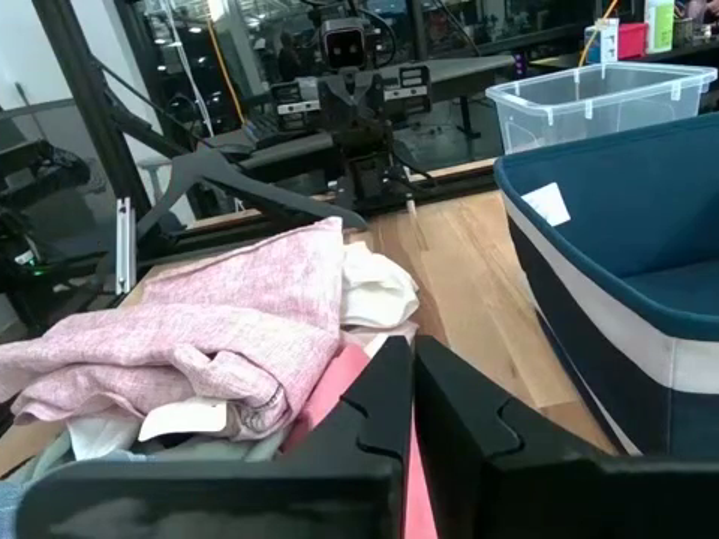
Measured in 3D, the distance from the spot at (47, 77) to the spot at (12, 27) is 0.31 metres.
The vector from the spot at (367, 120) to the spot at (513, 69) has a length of 0.76 metres.
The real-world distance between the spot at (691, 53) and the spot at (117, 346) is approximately 2.62 metres.
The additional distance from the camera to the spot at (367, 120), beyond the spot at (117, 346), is 0.20 metres.
